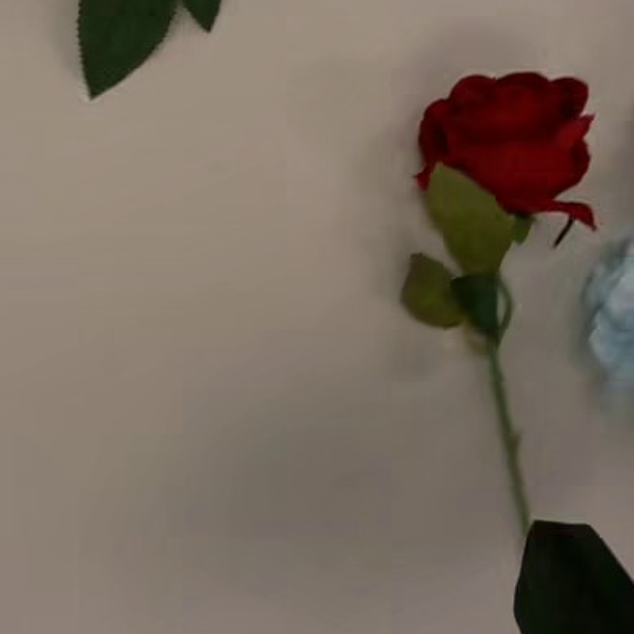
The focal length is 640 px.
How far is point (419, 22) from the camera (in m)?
0.346
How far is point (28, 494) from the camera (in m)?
0.306
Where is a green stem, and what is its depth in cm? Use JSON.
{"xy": [509, 437], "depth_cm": 36.9}
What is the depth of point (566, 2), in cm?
36.7
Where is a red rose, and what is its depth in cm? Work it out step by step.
Position in the image: (525, 144)
Edge pixels: (421, 129), (589, 154)
Size in pixels = √((589 - 421)² + (154 - 129)²) = 170 px
Physical size ≈ 8.2 cm
Distance from the camera = focal length · physical size / size in pixels = 640 · 8.2 / 170 = 30.9 cm
